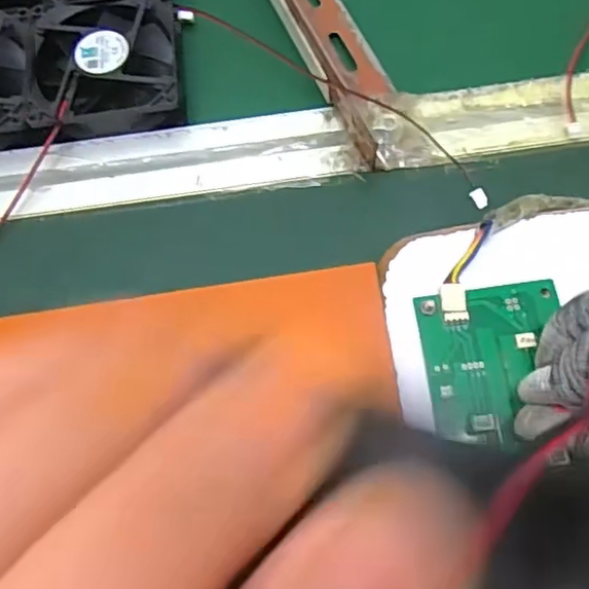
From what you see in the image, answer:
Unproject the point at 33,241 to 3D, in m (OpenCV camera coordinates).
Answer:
(-0.136, -0.029, 0.340)

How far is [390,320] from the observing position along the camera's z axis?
0.293 meters

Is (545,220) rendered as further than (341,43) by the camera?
No

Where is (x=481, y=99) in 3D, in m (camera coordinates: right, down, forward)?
(0.104, -0.109, 0.342)

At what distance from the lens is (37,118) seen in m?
0.334

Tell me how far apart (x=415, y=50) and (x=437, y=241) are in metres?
0.320

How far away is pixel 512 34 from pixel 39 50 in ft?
1.283

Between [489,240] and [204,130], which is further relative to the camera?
[204,130]

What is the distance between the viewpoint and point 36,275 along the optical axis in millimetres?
342

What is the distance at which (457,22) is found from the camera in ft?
1.773

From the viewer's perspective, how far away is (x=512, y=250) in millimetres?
296

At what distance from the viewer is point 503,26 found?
53.1 cm

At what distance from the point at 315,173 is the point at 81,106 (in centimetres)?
13.0

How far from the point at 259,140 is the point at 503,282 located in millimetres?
149

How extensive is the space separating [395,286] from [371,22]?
346mm

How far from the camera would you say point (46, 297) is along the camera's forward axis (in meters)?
0.346

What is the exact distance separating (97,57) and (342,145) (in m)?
0.142

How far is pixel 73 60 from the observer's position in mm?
341

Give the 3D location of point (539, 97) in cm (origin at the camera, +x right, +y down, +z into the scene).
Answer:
(13.6, -10.9, 33.9)

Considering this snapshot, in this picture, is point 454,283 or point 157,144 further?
point 157,144

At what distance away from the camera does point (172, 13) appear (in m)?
0.353
